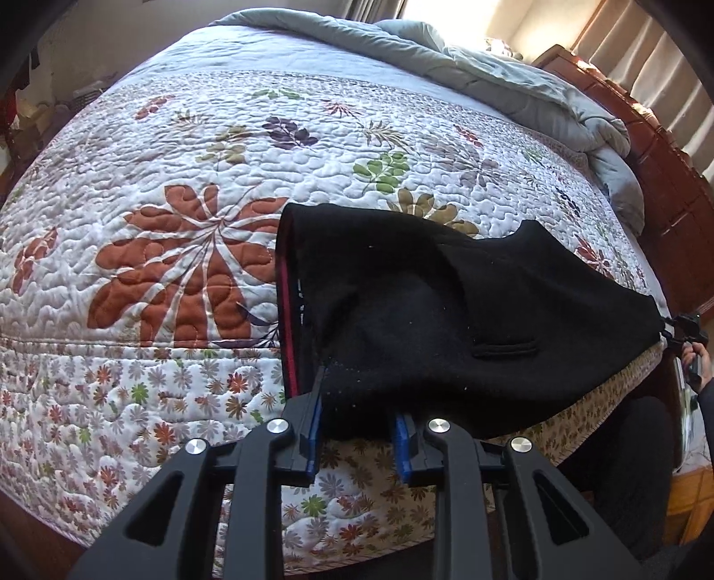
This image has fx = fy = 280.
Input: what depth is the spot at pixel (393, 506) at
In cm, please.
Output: About 13.7 centimetres from the camera.
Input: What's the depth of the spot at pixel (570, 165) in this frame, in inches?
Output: Around 25.3 inches.
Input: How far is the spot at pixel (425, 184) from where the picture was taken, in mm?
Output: About 303 millimetres.
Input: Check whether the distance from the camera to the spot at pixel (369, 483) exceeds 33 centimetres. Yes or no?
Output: no
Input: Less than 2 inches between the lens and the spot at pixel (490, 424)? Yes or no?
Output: no
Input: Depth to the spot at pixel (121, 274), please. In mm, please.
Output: Roughly 147 millimetres from the viewpoint.
